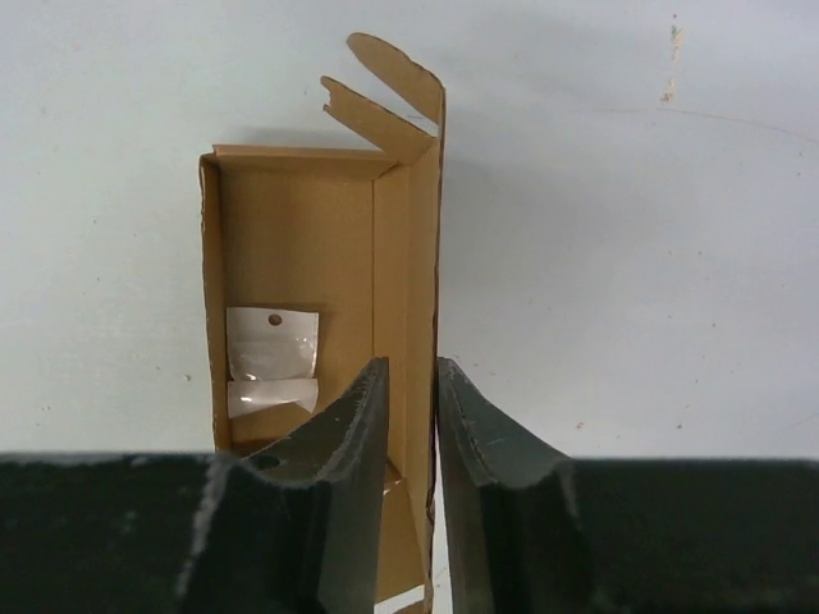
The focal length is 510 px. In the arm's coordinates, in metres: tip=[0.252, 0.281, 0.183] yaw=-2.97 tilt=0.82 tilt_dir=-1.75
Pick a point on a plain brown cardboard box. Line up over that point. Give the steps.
Plain brown cardboard box: at (325, 230)
Going straight down, the gripper lands at: (312, 295)
Error right in the picture ≈ 0.008 m
Error up in the picture ≈ 0.039 m
Picture right, in the arm's axes = (cos(yaw), sin(yaw)) = (cos(-2.97), sin(-2.97)) = (-0.985, -0.171)
Picture up, in the arm's axes = (-sin(yaw), cos(yaw)) = (0.171, -0.985)
Move = error right × picture right + error up × picture up = 0.008 × (-0.985, -0.171) + 0.039 × (0.171, -0.985) = (-0.001, -0.040) m
Target = tip + move = (0.252, 0.281) + (-0.001, -0.040) = (0.251, 0.241) m
Length of the move = √((-0.001)² + (-0.040)²) = 0.040 m
Lined up before the move (within 0.02 m)? 0.040 ≥ 0.02, so no
